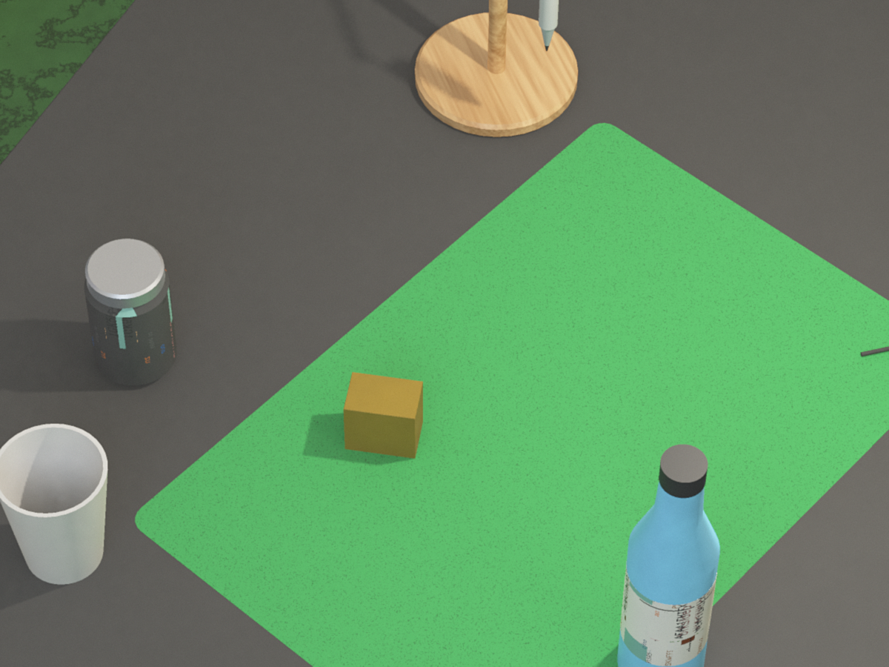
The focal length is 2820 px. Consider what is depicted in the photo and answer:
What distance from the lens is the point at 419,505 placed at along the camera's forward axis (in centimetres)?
203.9

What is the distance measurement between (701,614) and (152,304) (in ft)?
1.530

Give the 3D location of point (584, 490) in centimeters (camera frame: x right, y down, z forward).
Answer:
(10.2, 11.4, 204.8)

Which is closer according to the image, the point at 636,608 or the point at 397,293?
the point at 636,608

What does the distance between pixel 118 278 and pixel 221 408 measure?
0.434 feet

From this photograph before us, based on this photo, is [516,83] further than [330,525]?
Yes

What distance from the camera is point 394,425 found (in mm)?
2038

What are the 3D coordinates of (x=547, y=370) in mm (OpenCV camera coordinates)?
(78, 28, 2117)

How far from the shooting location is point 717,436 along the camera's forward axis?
207.9 cm

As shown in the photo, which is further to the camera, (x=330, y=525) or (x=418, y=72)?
(x=418, y=72)

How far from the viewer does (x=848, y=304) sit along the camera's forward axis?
2159 millimetres

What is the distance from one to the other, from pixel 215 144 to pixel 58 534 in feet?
1.455

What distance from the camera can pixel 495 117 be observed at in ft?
7.418

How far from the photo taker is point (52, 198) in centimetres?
222.3

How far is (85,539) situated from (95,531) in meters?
0.010

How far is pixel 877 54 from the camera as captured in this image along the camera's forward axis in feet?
7.633

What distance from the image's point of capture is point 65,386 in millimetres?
2106
